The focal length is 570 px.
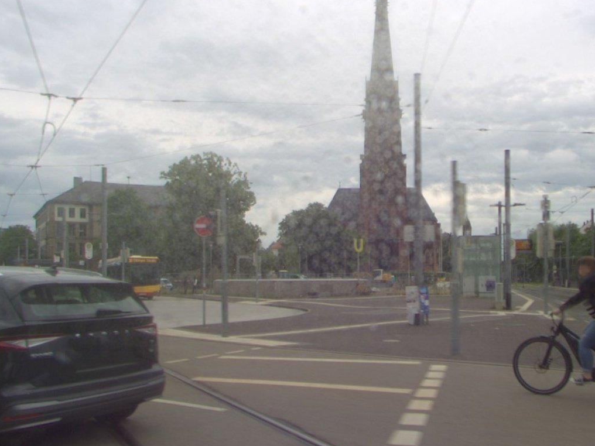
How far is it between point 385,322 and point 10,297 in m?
15.7

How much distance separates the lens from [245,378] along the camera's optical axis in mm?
8810

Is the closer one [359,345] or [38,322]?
[38,322]

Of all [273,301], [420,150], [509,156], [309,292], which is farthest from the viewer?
[309,292]

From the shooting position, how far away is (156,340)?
5394 mm

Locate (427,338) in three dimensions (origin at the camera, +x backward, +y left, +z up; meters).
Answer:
(-15.14, -3.53, -2.98)

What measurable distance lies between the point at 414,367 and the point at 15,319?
6.40 m

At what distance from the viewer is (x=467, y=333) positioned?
51.6 ft

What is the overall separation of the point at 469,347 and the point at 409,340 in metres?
2.33

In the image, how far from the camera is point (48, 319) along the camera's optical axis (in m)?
4.75

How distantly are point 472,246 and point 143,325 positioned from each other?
121 ft

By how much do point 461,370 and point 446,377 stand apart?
0.82 meters

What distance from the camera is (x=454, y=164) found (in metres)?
10.9

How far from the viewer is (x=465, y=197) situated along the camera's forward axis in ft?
36.3

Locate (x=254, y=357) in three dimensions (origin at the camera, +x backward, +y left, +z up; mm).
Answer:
(-11026, 812, -2479)

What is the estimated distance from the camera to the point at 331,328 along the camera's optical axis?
1770 centimetres

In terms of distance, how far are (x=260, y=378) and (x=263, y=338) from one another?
641 centimetres

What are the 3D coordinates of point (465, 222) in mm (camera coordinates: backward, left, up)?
(-11029, -3305, 29)

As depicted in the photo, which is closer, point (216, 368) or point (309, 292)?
point (216, 368)

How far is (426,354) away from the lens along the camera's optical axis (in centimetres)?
1096

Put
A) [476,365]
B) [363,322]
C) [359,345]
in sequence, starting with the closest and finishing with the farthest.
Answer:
[476,365] < [359,345] < [363,322]

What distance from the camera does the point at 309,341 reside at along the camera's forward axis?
45.6 ft

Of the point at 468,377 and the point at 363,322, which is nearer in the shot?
the point at 468,377
